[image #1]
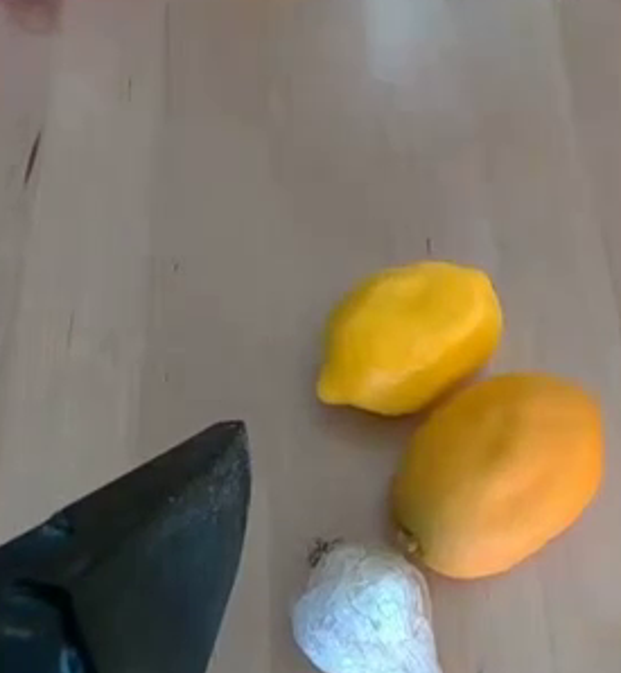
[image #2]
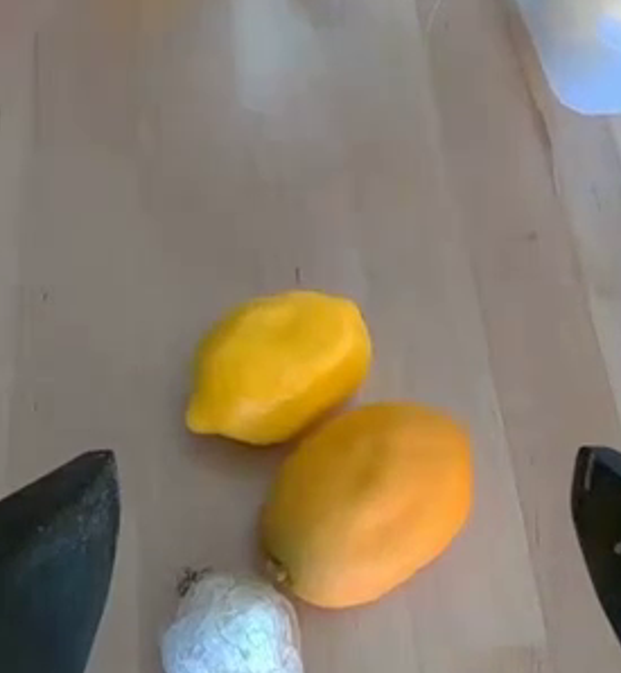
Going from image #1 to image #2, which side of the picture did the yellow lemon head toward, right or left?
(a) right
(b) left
b
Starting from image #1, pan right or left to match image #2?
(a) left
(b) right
b
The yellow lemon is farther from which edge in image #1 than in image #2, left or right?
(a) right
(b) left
b
